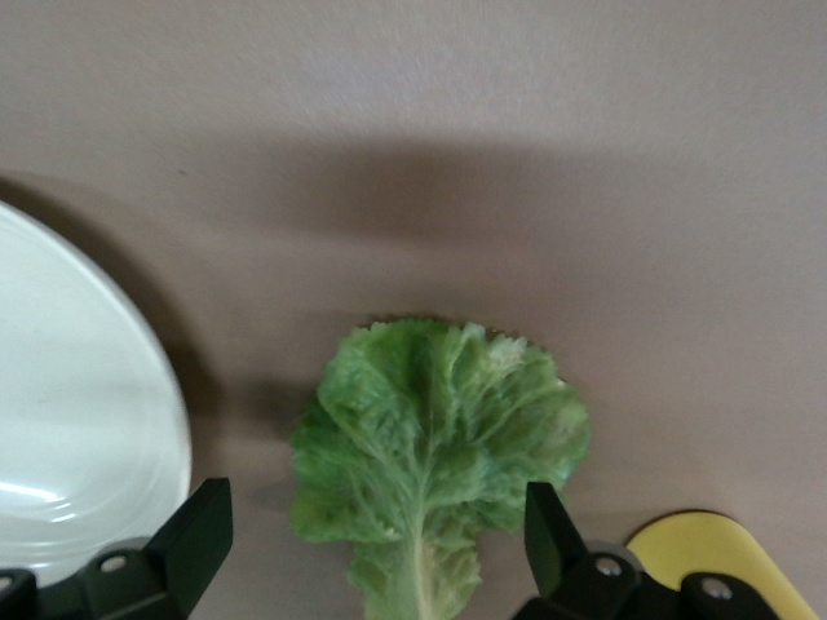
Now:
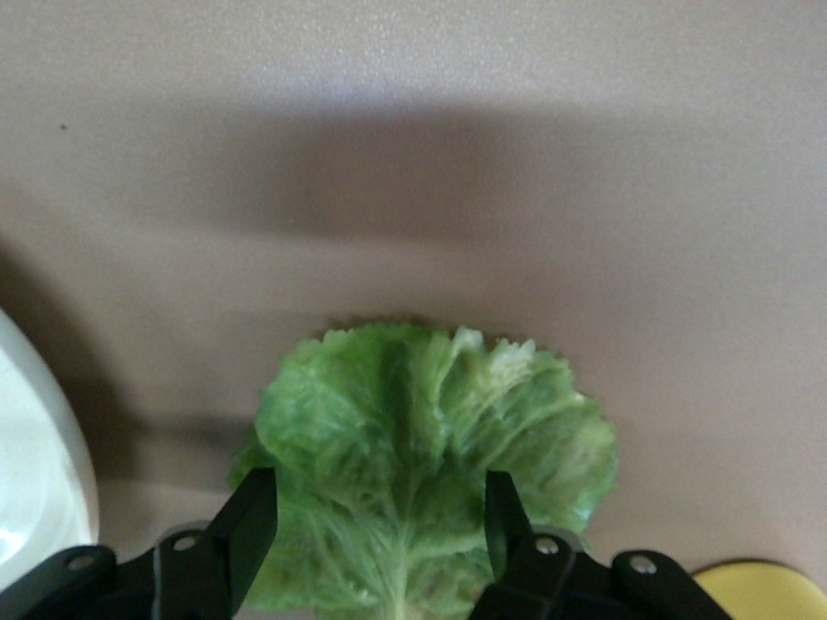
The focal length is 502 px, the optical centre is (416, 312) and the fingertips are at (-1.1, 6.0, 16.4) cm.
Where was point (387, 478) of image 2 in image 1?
[412, 440]
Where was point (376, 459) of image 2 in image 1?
[404, 424]
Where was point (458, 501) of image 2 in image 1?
[466, 462]
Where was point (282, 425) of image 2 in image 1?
[338, 390]
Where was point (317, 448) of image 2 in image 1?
[362, 409]
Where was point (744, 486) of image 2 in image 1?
[687, 448]
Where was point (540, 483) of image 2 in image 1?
[530, 451]
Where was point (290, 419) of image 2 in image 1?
[344, 386]
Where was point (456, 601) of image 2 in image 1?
[461, 539]
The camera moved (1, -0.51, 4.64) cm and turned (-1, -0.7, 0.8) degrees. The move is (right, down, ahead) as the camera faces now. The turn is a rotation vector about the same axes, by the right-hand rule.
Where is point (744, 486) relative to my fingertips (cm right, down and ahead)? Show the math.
Match in image 1: (687, 448)
Lens distortion: small
With the camera's turn undone = (687, 448) rotated by (1, 0.7, -0.8) degrees = (696, 436)
Shift in y = 436 - 486 = -50 px
Pixels from centre = 436 - 312 = 124 px
Depth = (focal length × move down - pixels from centre × move ahead) / shift = (502 × (-0.51) - 124 × 4.64) / (-50) = (-256.02 - 575.36) / (-50) = -831.38 / (-50) = 16.6 cm
Right of the camera ≈ 11.0 cm
Down from the camera ≈ 5.8 cm
Offset = (right, down, depth) - fingertips = (11.0, 5.8, 16.6) - (-1.1, 6.0, 16.4) = (12.1, -0.2, 0.2) cm
Between the fingers? no
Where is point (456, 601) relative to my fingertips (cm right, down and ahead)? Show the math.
Match in image 1: (461, 539)
Lens distortion: small
With the camera's turn undone = (461, 539) rotated by (1, 0.7, -0.8) degrees = (470, 528)
Shift in y = 528 - 601 = -73 px
Pixels from centre = 528 - 312 = 216 px
Depth = (focal length × move down - pixels from centre × move ahead) / shift = (502 × (-0.51) - 216 × 4.64) / (-73) = (-256.02 - 1002.24) / (-73) = -1258.26 / (-73) = 17.2 cm
Right of the camera = (x - centre x) × depth / focal length = (456 - 416) × 17.2 / 502 = 1.4 cm
Down from the camera = (y - centre y) × depth / focal length = (601 - 312) × 17.2 / 502 = 9.9 cm
Offset = (right, down, depth) - fingertips = (1.4, 9.9, 17.2) - (-1.1, 6.0, 16.4) = (2.5, 3.9, 0.8) cm
Between the fingers? no
